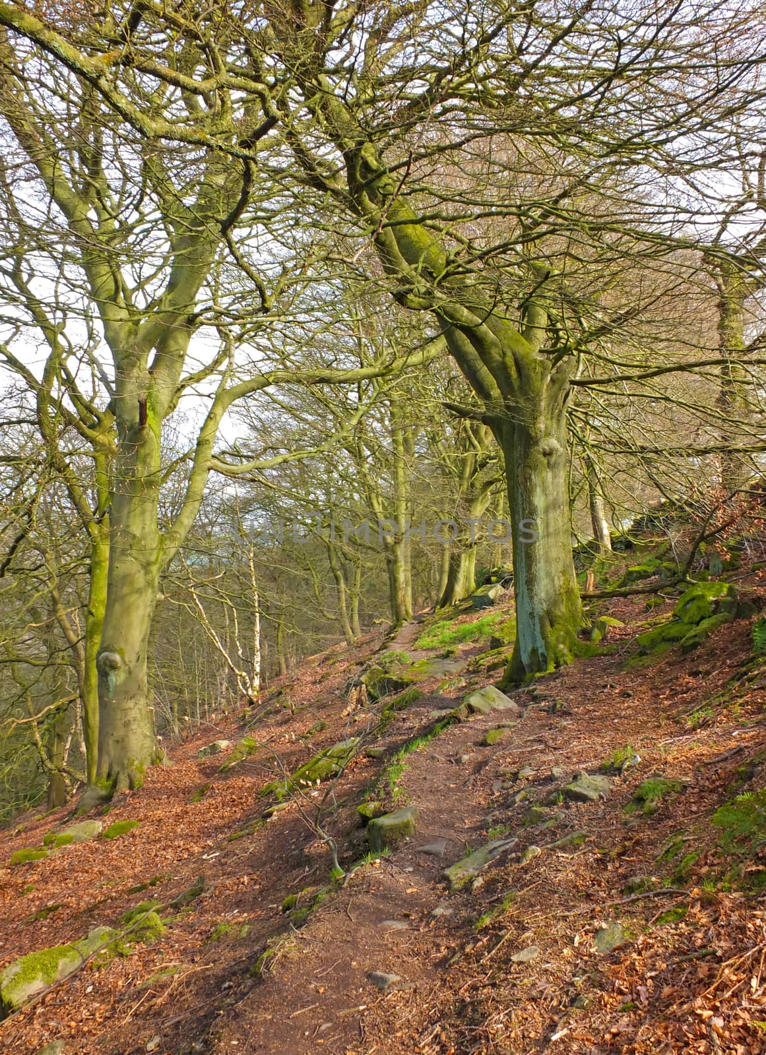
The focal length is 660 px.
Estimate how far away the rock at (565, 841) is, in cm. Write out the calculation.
Opposite edges: (546, 846), (587, 838)
Real span ≈ 21.6 cm
Span in pixels = √((587 − 546)² + (846 − 838)²) = 42 px
Depth = focal length × real span ÷ span in pixels = 660 × 21.6 ÷ 42 = 339.4 cm
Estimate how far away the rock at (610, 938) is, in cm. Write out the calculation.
Opposite edges: (592, 945), (626, 933)
Real span ≈ 14.0 cm
Span in pixels = √((626 − 592)² + (945 − 933)²) = 36 px
Depth = focal length × real span ÷ span in pixels = 660 × 14.0 ÷ 36 = 256.7 cm
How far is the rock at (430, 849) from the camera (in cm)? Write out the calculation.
Opposite edges: (416, 847), (444, 851)
Real span ≈ 17.9 cm
Span in pixels = √((444 − 416)² + (851 − 847)²) = 28 px
Depth = focal length × real span ÷ span in pixels = 660 × 17.9 ÷ 28 = 421.9 cm
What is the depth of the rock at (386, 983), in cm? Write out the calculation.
Opposite edges: (367, 975), (401, 982)
Real span ≈ 15.9 cm
Span in pixels = √((401 − 367)² + (982 − 975)²) = 35 px
Depth = focal length × real span ÷ span in pixels = 660 × 15.9 ÷ 35 = 299.8 cm
